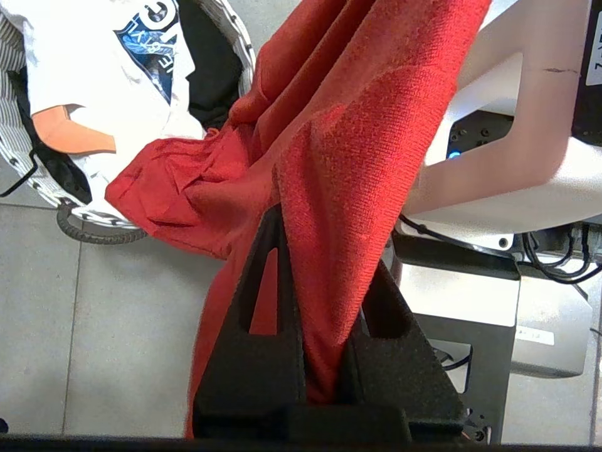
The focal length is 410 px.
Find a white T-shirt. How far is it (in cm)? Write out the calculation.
Position in the image: (110, 66)
Endpoints: (32, 114), (193, 65)
Size in pixels = sqrt((193 - 32)^2 + (114 - 65)^2) = 168 px
Real size: about 22.8 cm
Distance from the camera = focal length * real size / size in pixels = 410 * 22.8 / 168 = 55.6 cm
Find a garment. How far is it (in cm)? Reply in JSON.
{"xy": [213, 79], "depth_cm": 59.5}
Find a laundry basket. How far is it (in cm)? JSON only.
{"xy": [2, 52], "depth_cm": 55.0}
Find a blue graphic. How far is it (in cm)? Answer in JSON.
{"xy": [147, 39], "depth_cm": 54.7}
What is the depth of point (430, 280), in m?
0.448
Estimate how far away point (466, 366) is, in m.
0.462
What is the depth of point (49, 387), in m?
0.860
